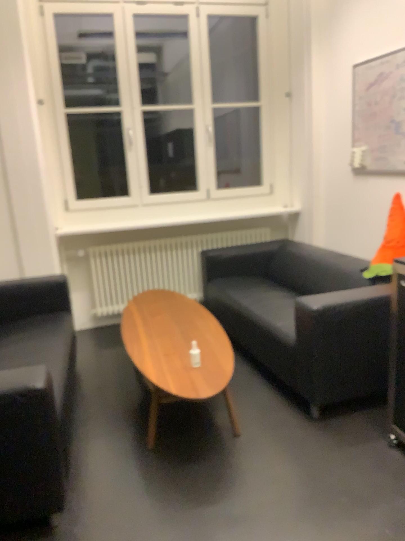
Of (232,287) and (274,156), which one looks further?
(274,156)

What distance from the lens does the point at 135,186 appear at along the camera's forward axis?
3.99 m

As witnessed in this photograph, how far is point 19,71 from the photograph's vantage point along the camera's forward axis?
3107mm

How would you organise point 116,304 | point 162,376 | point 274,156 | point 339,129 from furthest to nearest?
point 274,156 > point 116,304 > point 339,129 > point 162,376

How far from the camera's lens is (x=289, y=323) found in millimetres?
2598

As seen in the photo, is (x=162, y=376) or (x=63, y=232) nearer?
(x=162, y=376)

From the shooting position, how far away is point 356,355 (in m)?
2.36

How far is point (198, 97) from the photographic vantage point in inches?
155

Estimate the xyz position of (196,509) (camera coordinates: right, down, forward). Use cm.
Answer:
(-2, 98, 184)

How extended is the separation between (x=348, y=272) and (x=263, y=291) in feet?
2.05

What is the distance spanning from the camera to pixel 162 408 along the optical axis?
258 centimetres

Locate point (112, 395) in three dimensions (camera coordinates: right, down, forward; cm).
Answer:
(-55, 80, 279)

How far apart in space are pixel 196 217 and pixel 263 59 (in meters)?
1.58

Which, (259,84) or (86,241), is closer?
(86,241)

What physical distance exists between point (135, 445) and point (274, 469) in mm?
700

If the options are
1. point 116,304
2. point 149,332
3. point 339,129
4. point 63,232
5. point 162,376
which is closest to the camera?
point 162,376

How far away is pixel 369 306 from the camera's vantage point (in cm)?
233

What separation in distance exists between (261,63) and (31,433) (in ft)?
12.2

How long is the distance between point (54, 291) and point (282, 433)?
5.71 ft

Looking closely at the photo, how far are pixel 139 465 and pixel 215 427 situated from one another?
445 millimetres

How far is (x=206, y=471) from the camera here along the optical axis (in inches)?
80.8

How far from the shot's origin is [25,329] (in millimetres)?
2799

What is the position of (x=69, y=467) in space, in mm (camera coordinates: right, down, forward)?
(-600, 918, 2072)
